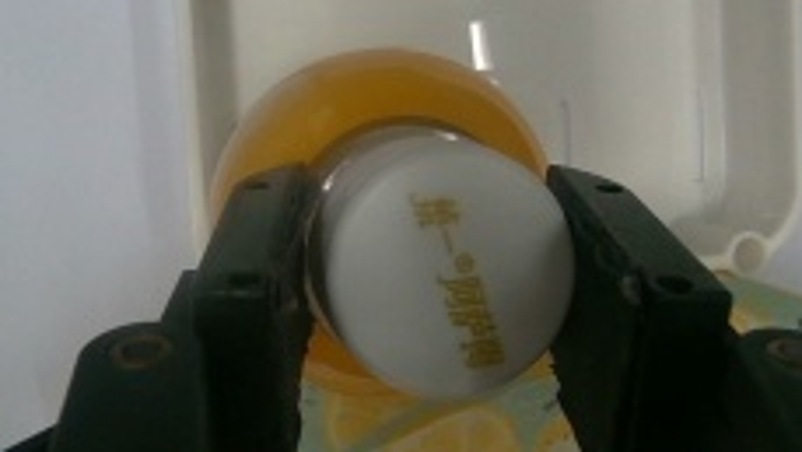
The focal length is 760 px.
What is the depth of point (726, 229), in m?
0.27
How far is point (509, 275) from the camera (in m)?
0.09
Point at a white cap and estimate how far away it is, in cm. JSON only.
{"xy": [439, 268], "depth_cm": 8.9}
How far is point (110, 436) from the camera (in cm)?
6.0
